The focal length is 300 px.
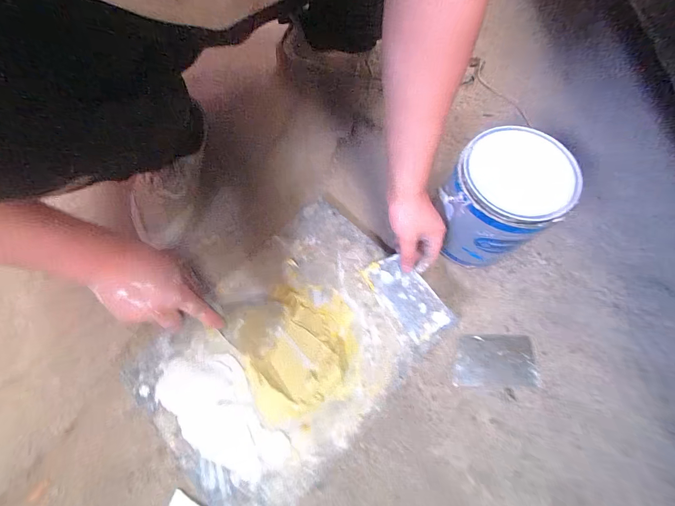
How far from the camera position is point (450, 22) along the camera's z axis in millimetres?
285

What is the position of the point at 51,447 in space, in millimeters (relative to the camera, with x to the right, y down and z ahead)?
(-415, 282, 437)

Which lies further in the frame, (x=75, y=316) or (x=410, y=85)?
(x=75, y=316)

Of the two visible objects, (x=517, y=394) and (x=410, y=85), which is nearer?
(x=410, y=85)

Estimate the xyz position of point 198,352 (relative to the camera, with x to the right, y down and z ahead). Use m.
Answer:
(-0.219, 0.157, 0.474)

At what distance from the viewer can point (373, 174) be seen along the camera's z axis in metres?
0.595

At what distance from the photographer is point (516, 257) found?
0.528 metres

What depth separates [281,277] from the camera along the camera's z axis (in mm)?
504

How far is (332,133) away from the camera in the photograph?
1.964 ft

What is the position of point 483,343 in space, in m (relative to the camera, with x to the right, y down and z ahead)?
(0.234, 0.145, 0.483)

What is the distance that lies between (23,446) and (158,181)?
16.83 inches

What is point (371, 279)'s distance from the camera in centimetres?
50.0

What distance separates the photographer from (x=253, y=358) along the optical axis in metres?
0.451

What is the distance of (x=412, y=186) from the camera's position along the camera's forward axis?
1.310ft

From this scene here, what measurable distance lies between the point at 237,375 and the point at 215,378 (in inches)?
1.37

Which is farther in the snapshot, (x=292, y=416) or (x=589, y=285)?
(x=589, y=285)

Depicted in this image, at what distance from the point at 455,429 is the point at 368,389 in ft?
0.459

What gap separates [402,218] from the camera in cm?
42.3

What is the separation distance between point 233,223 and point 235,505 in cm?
41.9

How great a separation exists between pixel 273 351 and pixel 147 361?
20.1 cm

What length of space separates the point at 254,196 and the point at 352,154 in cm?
21.1
